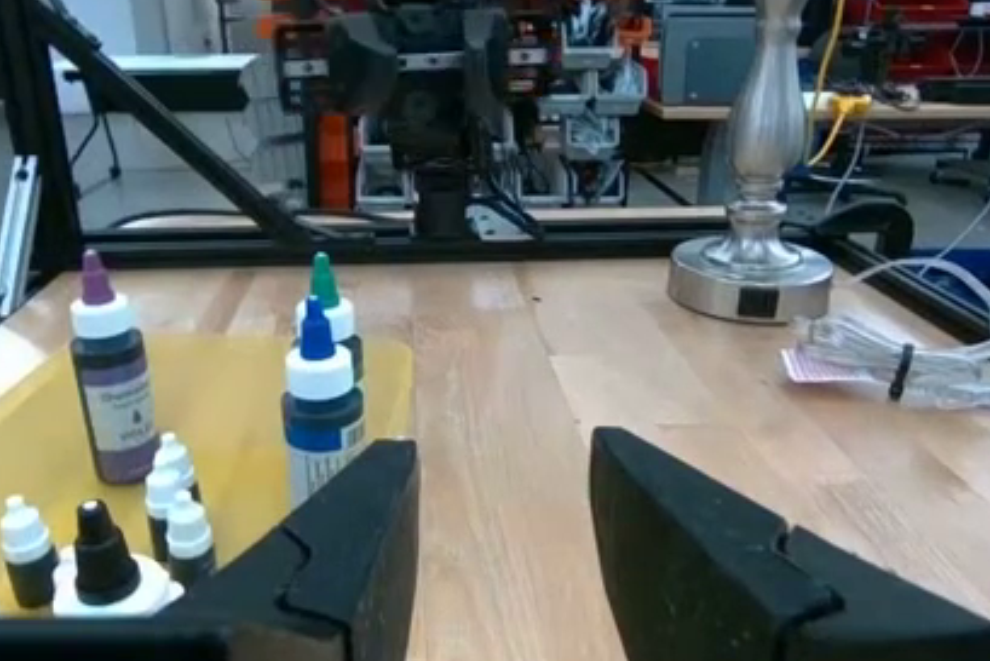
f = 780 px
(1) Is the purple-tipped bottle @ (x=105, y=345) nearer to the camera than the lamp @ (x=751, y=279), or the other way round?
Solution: the purple-tipped bottle
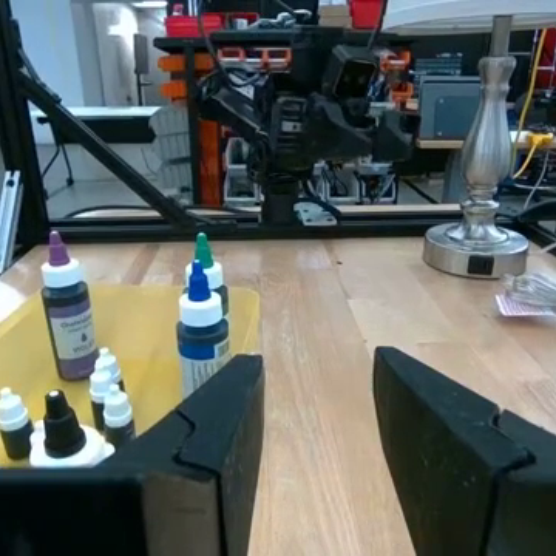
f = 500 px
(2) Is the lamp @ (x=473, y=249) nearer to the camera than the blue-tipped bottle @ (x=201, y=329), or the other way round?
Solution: the blue-tipped bottle
